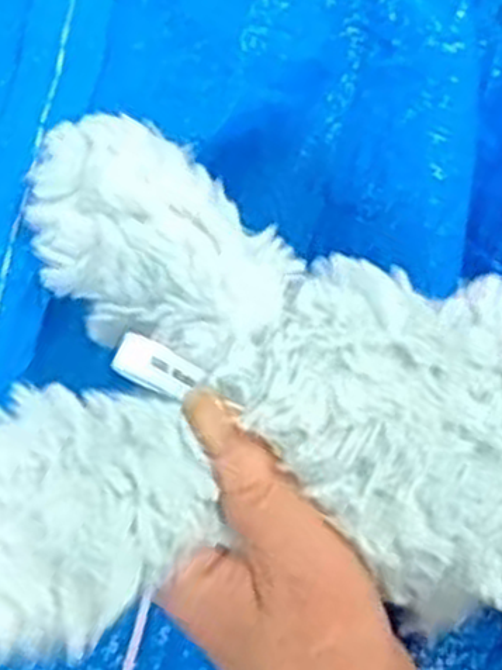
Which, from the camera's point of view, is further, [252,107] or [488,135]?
[488,135]

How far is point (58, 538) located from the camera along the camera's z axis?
0.253m

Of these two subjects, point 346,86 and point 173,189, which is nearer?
point 173,189

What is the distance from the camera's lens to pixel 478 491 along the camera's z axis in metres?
0.299

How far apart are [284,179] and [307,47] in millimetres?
50

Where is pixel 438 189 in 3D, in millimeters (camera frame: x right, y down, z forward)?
(65, -51, 358)

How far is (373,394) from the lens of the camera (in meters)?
0.281

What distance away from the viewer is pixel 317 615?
0.290 m

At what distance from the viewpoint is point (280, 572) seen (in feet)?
0.959

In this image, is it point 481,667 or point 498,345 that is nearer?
point 498,345

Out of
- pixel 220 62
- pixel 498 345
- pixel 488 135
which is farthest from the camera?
pixel 488 135

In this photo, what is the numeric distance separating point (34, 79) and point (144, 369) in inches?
5.13

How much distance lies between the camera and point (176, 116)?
349mm

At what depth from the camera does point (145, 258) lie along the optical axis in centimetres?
29.9

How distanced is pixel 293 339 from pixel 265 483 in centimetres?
4.0

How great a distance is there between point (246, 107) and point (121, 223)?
77 millimetres

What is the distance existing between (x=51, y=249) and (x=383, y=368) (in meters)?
0.106

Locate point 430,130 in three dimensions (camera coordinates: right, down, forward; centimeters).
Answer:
(6.3, -7.2, 35.8)

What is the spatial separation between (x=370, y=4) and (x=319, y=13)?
0.018 m

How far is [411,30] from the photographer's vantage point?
0.352 metres

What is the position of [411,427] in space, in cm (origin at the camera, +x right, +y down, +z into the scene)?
(4.4, 2.5, 28.3)

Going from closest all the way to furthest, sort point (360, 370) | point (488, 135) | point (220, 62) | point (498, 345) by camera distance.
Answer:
point (360, 370) → point (498, 345) → point (220, 62) → point (488, 135)

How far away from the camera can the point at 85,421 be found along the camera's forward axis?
26.5 cm
